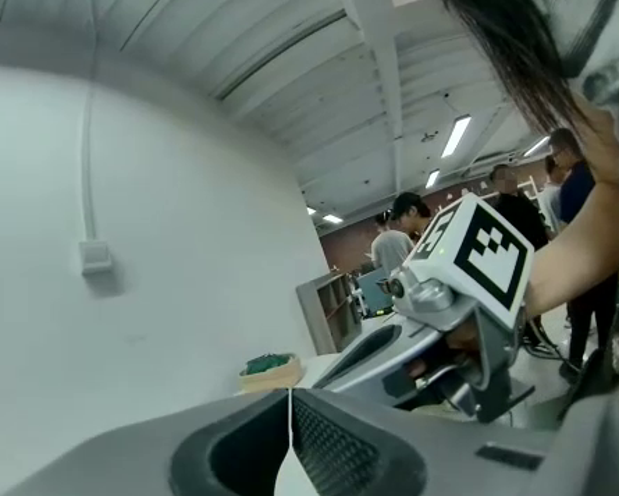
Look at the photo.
Q: Measure the spot at (445,392) to the spot at (374,342), straight line.
Options: 2 centimetres | 7 centimetres | 3 centimetres
A: 7 centimetres
Q: How far does the camera sit from the spot at (334,197)?
Options: 1262 centimetres | 434 centimetres | 740 centimetres
A: 434 centimetres
Q: Estimate the extra distance from the camera to the spot at (270,131) compared with the spot at (374,342).
Options: 106 centimetres | 195 centimetres
A: 195 centimetres
Q: Could you estimate how far the spot at (352,134) is from the camera?
Options: 255 centimetres | 515 centimetres
A: 255 centimetres
